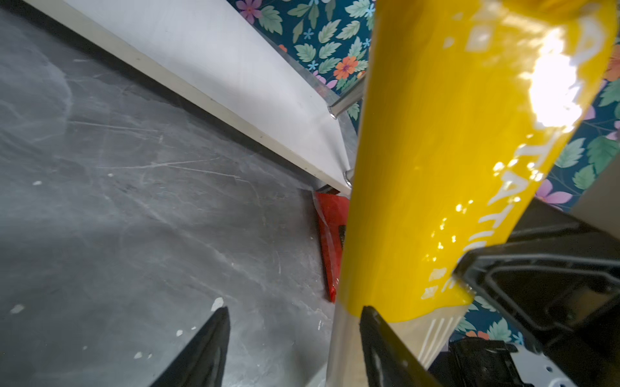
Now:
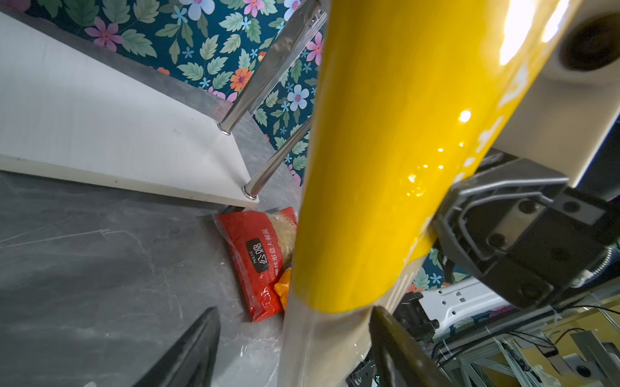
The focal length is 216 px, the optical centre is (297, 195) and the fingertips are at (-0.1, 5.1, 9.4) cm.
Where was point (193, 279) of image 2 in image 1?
[290, 243]
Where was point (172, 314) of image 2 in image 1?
[274, 267]
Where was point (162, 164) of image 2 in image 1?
[291, 131]
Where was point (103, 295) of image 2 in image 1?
[232, 231]
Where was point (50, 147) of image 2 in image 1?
[228, 95]
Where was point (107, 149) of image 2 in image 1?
[259, 107]
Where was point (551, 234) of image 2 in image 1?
out of view
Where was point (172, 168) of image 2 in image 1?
[297, 136]
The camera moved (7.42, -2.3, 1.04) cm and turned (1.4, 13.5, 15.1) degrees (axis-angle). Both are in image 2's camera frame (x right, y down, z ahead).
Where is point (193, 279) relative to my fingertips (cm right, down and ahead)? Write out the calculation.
In image 1: (290, 243)
Lens distortion: small
Without the rotation = (290, 243) rotated by (-1.4, -13.5, -15.1) degrees = (252, 257)
Parallax in x = 252 - 193 = 59 px
Pixels from centre = 252 - 297 = -45 px
Depth = (focal length × move right - pixels from centre × move ahead) / parallax = (216 × 7.42 - (-45) × 1.04) / 59 = (1602.72 - (-46.8)) / 59 = 1649.52 / 59 = 28.0 cm
Right of the camera ≈ -13.5 cm
Down from the camera ≈ 10.1 cm
From the fingertips = (right, down, depth) - fingertips = (-13.5, 10.1, 28.0) - (-0.1, 5.1, 9.4) = (-13.4, 5.0, 18.6) cm
Between the fingers? no
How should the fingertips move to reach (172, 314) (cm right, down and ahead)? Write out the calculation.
In image 1: (274, 267)
Lens distortion: small
Without the rotation = (274, 267) rotated by (-1.4, -13.5, -15.1) degrees = (242, 287)
Parallax in x = 242 - 172 = 70 px
Pixels from centre = 242 - 297 = -55 px
Depth = (focal length × move right - pixels from centre × move ahead) / parallax = (216 × 7.42 - (-55) × 1.04) / 70 = (1602.72 - (-57.2)) / 70 = 1659.92 / 70 = 23.7 cm
Right of the camera ≈ -13.7 cm
Down from the camera ≈ 12.2 cm
From the fingertips = (right, down, depth) - fingertips = (-13.7, 12.2, 23.7) - (-0.1, 5.1, 9.4) = (-13.6, 7.1, 14.3) cm
Between the fingers? no
